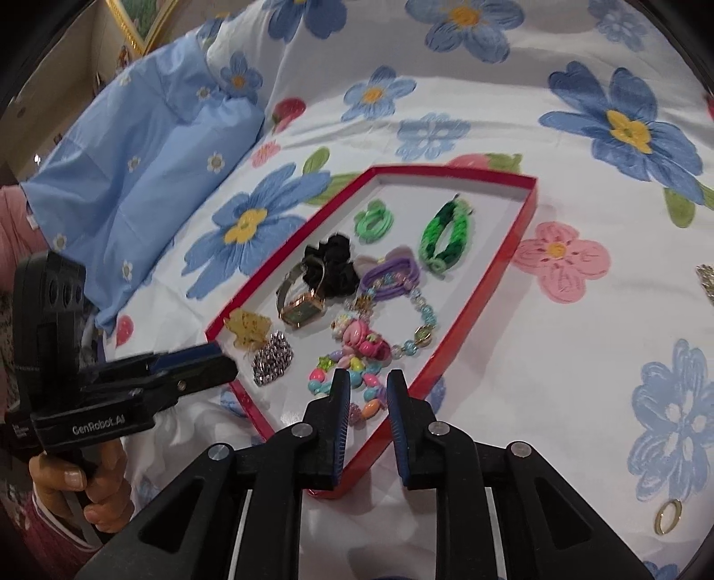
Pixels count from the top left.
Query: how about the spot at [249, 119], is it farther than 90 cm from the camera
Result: No
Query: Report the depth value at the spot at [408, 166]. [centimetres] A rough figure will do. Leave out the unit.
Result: 29
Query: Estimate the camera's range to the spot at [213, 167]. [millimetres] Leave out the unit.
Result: 505
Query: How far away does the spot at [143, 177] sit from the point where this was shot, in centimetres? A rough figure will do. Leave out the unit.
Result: 47
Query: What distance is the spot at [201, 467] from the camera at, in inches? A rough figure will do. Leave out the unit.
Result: 2
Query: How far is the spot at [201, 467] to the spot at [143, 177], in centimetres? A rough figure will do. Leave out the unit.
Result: 75
